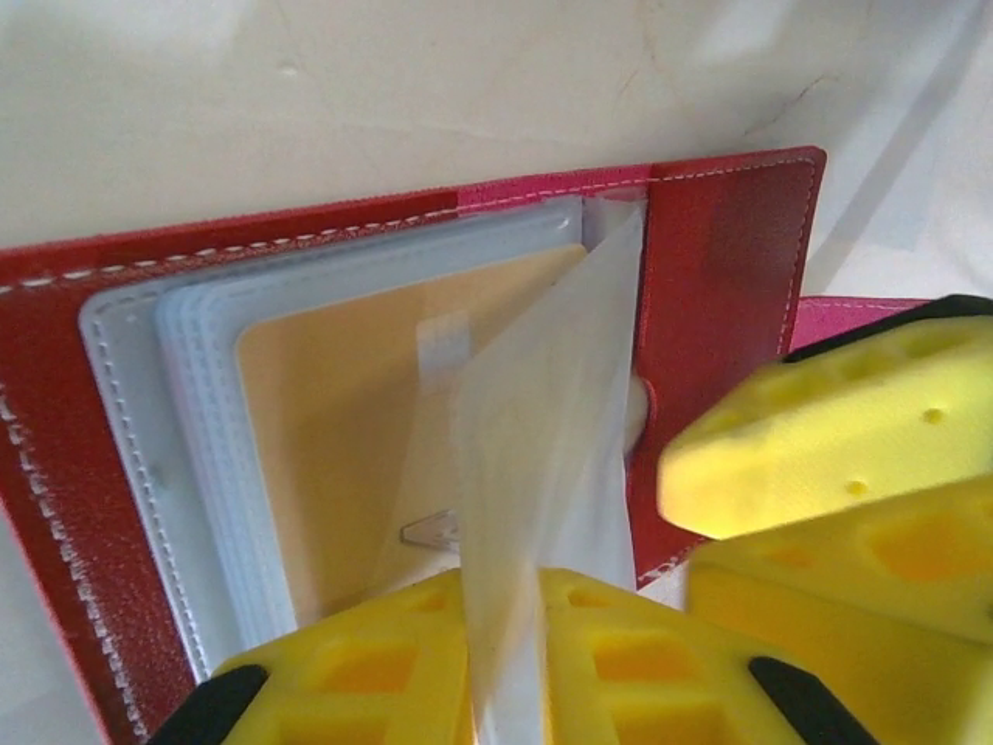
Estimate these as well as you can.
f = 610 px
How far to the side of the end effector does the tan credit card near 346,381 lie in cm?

1.9 cm left

